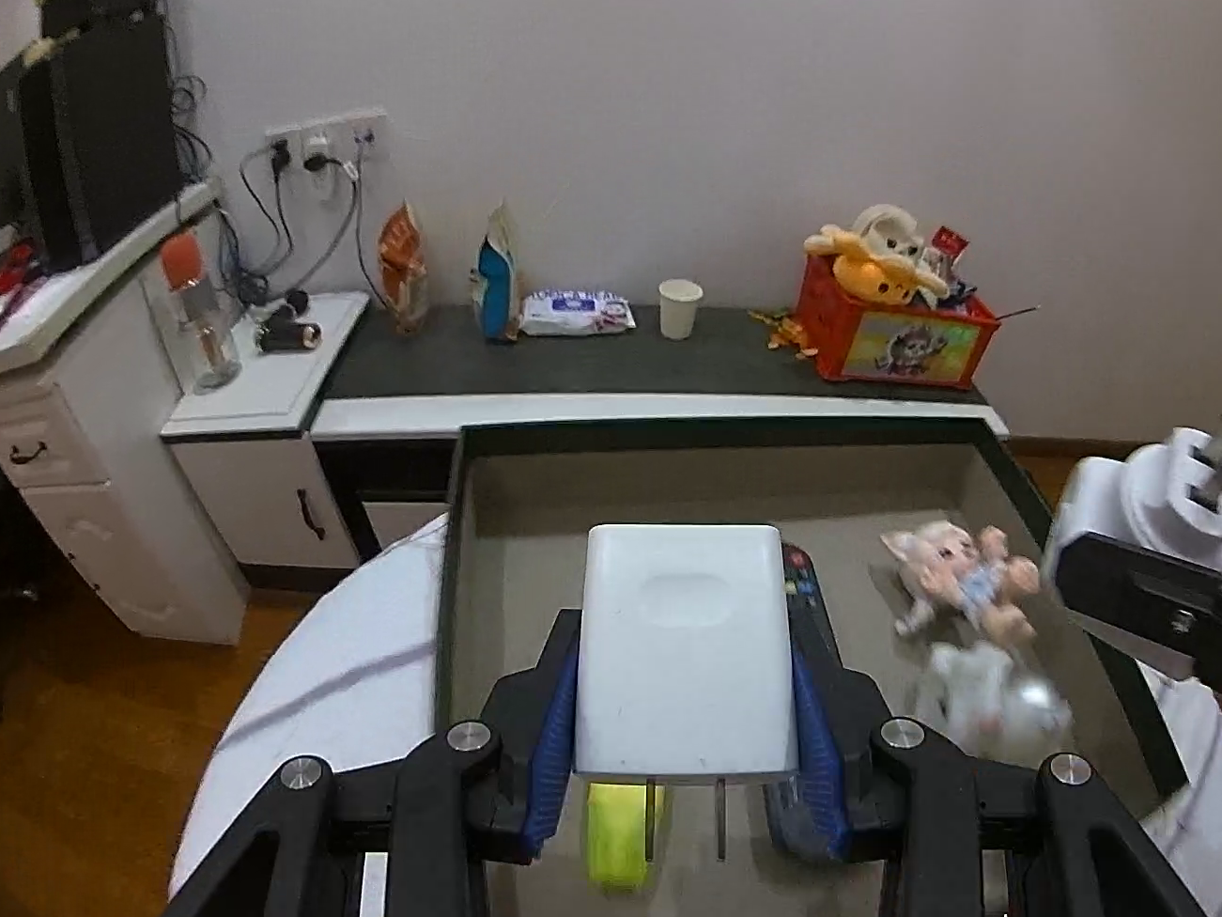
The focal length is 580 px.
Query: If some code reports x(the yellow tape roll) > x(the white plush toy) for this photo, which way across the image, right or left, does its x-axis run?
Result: Left
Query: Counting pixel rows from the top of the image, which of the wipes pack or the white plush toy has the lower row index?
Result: The wipes pack
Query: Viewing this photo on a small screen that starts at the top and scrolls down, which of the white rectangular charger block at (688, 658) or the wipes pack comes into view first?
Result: The wipes pack
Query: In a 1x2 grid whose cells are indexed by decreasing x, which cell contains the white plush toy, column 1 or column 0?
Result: Column 0
